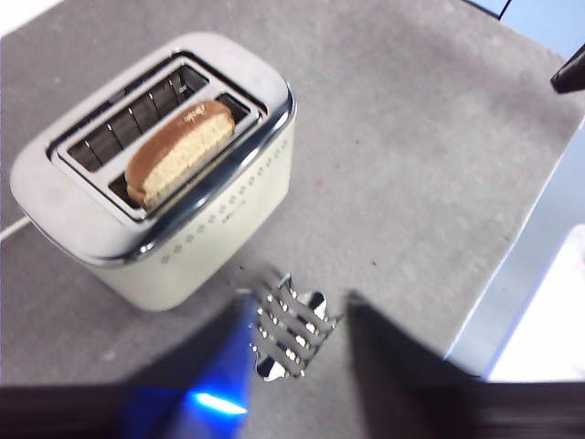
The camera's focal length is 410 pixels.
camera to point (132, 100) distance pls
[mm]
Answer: About 395 mm.
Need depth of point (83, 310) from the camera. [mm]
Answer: Roughly 483 mm from the viewpoint.
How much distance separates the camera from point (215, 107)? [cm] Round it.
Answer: Somewhere near 34 cm.
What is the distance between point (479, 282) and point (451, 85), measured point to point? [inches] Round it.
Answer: The distance is about 13 in.
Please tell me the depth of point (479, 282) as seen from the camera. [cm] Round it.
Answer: 53 cm.
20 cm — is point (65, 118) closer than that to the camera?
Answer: no
